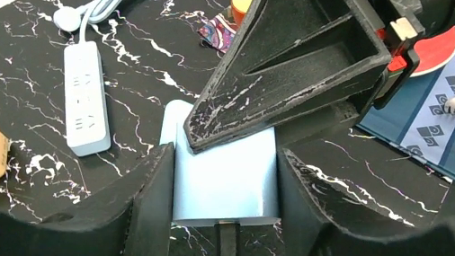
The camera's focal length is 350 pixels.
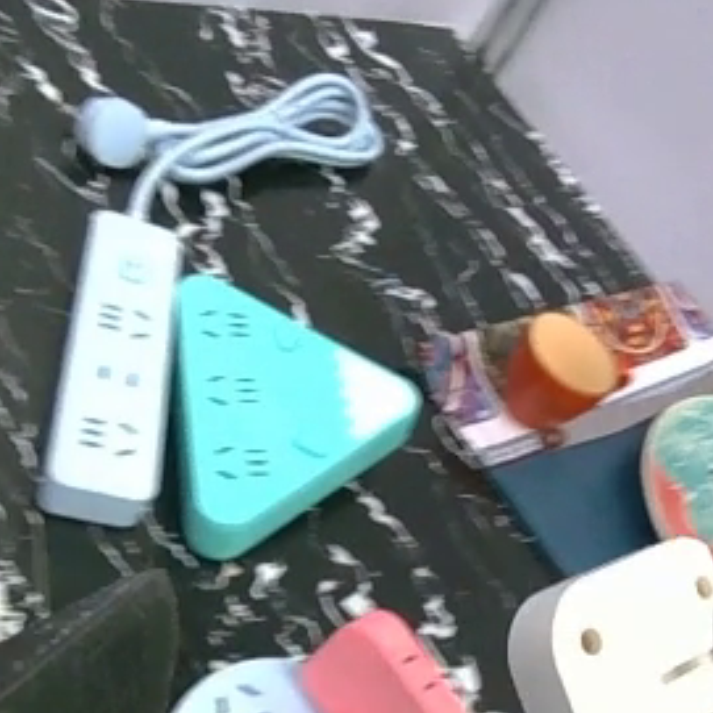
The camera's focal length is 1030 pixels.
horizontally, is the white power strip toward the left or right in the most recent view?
Left
